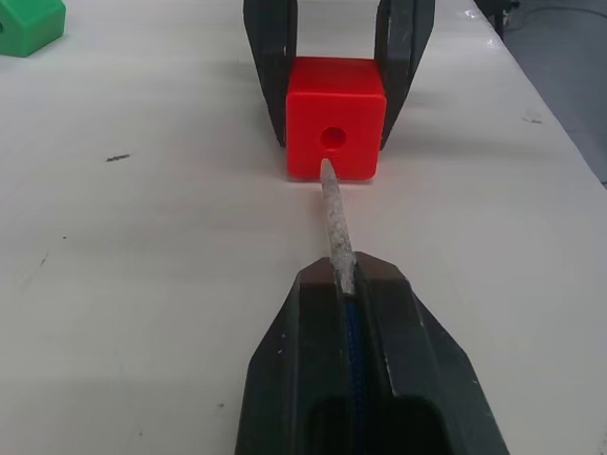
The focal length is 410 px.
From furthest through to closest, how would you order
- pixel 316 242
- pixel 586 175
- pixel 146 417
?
pixel 586 175, pixel 316 242, pixel 146 417

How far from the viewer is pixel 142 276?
0.359ft

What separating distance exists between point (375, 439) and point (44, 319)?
8.4 centimetres

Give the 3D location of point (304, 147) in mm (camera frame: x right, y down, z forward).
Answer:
(0, -24, 126)

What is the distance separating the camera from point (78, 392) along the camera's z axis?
0.290 feet

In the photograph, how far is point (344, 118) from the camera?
0.392 feet

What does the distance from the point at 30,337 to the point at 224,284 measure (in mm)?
47

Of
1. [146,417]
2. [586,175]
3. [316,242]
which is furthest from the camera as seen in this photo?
[586,175]

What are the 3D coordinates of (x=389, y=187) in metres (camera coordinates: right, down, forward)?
(0.028, -0.013, 0.135)

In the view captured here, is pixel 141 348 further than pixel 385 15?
No

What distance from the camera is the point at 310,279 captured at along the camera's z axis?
0.08m

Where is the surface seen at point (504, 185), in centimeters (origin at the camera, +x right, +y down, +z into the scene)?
(6.7, -1.4, 13.7)

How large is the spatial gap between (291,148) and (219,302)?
0.05 metres

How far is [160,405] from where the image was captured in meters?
0.09

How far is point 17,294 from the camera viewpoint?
10.6cm

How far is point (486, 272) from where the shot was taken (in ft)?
0.36

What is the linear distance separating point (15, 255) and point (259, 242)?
6.8cm

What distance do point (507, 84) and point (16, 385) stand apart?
0.21 metres

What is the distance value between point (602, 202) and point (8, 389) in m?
0.17

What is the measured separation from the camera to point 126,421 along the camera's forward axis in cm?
8.5

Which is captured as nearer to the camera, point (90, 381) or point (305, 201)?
point (90, 381)

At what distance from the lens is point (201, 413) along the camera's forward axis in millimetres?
86
